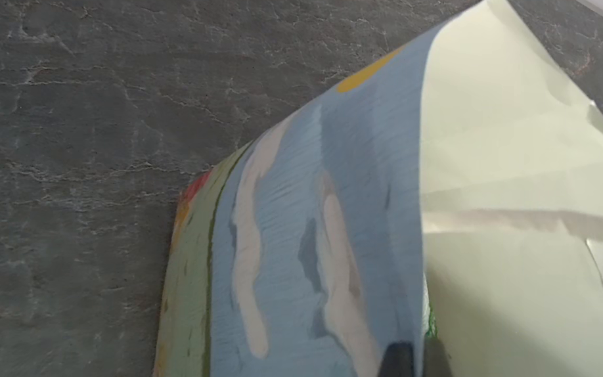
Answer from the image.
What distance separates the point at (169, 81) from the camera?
Around 0.363 metres
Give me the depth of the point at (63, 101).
Around 0.336 metres
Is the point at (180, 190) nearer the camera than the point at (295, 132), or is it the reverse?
The point at (295, 132)
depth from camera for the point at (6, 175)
Around 0.317 metres
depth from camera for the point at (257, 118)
Around 0.382 metres
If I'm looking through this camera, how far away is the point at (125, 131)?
Around 0.345 metres
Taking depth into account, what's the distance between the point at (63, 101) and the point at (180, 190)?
Around 0.092 metres
